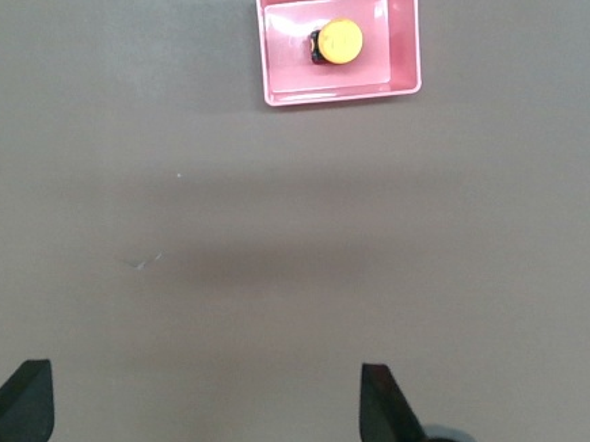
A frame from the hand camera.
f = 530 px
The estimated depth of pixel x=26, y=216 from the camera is 55.0 centimetres.
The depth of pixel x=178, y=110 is 53.8 centimetres.
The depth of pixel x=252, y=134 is 55.2 centimetres.
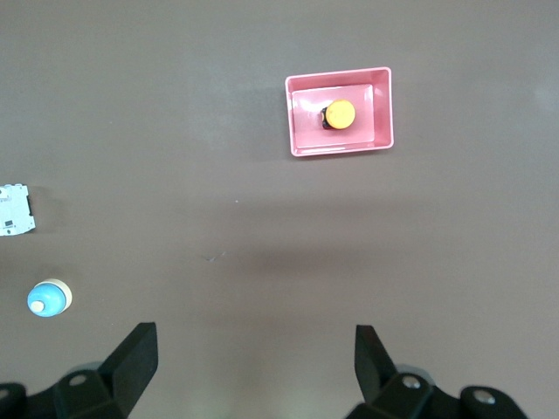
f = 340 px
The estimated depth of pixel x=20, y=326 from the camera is 61.4 centimetres.
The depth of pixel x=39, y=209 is 57.1 centimetres.
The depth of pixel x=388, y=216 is 56.5 centimetres.
